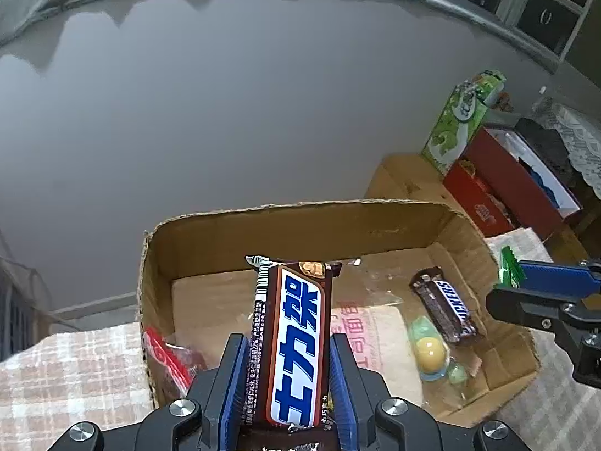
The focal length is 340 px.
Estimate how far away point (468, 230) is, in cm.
26.3
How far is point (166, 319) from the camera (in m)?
0.214
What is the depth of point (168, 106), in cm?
50.3
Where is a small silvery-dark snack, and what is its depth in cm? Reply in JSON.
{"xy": [451, 316], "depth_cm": 24.5}
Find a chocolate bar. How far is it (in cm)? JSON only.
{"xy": [287, 380], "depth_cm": 10.2}
